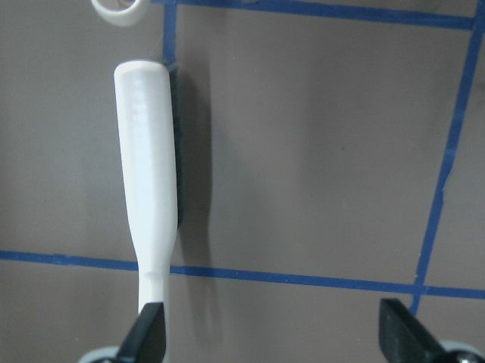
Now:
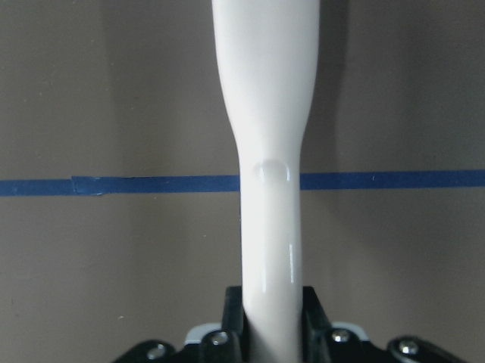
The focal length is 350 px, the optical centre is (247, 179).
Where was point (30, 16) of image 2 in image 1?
[38, 163]
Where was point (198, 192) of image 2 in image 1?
[131, 270]
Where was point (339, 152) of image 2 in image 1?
[216, 257]
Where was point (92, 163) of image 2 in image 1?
[67, 247]
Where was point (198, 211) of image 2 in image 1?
[130, 281]
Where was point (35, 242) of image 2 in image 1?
[27, 289]
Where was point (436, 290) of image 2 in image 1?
[273, 340]
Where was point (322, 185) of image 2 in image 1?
[206, 274]
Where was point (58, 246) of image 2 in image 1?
[41, 292]
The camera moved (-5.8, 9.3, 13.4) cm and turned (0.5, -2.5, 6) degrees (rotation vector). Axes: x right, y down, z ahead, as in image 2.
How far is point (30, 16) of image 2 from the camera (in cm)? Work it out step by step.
Match in image 1: (38, 163)
Lens distortion: small
Without the rotation = (38, 163) rotated by (-0.5, 2.5, -6) degrees = (58, 187)
Shift in y = 187 - 16 = 171 px
Pixels from centre = 187 - 179 = 8 px
Depth = (focal length * move down - pixels from centre * move ahead) / shift = (350 * 9.3 - 8 * 13.4) / 171 = (3255 - 107.2) / 171 = 3147.8 / 171 = 18.4 cm
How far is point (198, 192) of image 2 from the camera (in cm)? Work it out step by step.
Match in image 1: (131, 270)
Lens distortion: small
Without the rotation = (131, 270) rotated by (-0.5, 2.5, -6) degrees = (158, 283)
Shift in y = 283 - 192 = 91 px
Pixels from centre = 283 - 179 = 104 px
Depth = (focal length * move down - pixels from centre * move ahead) / shift = (350 * 9.3 - 104 * 13.4) / 91 = (3255 - 1393.6) / 91 = 1861.4 / 91 = 20.5 cm
